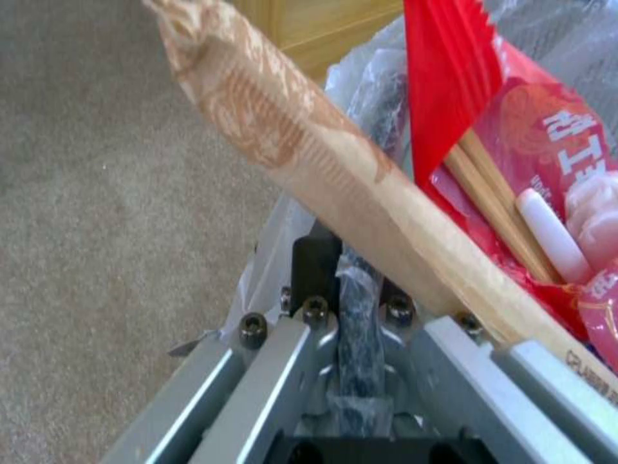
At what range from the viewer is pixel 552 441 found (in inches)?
2.44

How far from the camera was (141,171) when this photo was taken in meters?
0.526

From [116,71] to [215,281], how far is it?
41.4 cm

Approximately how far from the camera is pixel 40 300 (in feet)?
1.348

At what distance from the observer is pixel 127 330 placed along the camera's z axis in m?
0.414

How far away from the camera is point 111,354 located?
397mm

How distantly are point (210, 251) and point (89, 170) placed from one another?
231 mm

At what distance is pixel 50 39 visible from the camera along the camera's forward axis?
627 millimetres

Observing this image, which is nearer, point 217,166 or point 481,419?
point 481,419

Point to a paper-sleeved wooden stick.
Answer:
(335,180)

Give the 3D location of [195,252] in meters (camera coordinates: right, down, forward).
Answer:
(-0.172, 0.022, 0.481)

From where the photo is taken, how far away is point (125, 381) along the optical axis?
387mm

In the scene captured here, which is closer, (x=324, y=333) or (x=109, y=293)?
(x=324, y=333)

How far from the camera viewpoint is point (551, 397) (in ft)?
0.238

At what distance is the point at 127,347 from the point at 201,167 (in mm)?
252

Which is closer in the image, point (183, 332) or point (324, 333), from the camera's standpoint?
point (324, 333)

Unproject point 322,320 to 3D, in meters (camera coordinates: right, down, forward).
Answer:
(0.005, 0.021, 0.104)

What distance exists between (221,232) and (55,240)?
235mm
